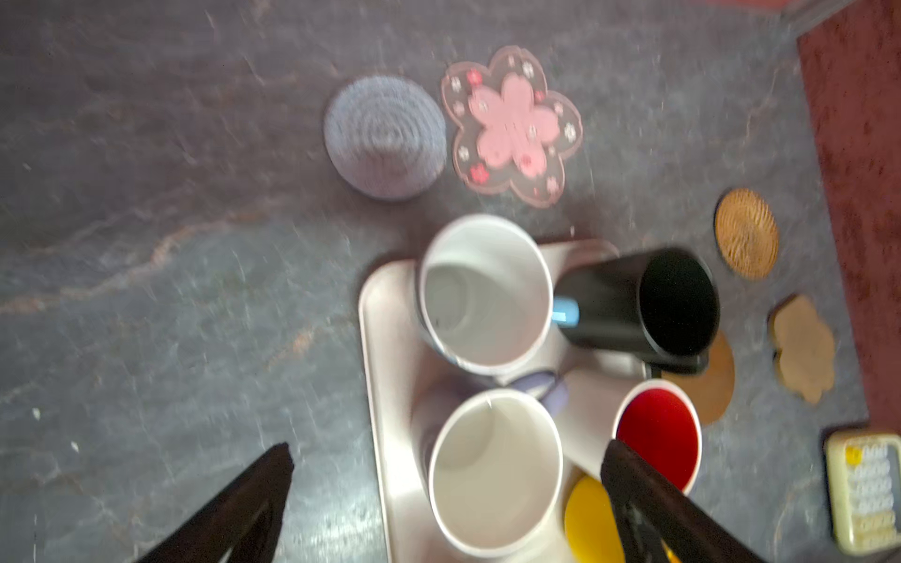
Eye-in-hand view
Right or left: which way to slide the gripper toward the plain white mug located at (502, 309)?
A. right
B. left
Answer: A
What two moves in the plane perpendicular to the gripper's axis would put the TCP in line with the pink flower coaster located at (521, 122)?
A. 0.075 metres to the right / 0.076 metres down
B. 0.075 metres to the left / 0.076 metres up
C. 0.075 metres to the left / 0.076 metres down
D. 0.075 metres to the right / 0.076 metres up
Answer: D
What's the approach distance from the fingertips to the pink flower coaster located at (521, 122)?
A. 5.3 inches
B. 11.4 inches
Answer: B
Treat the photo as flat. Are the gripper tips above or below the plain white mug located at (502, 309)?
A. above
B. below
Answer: B
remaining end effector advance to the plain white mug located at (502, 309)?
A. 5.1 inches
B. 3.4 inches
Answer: A
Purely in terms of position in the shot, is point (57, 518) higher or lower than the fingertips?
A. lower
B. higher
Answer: A
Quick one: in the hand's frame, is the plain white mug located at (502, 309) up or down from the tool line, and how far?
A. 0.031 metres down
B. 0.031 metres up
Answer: A
